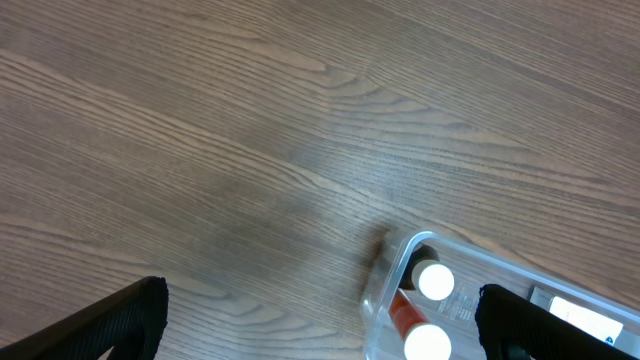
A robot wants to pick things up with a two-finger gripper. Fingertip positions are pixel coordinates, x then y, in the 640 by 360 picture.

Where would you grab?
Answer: [[406, 296], [439, 248]]

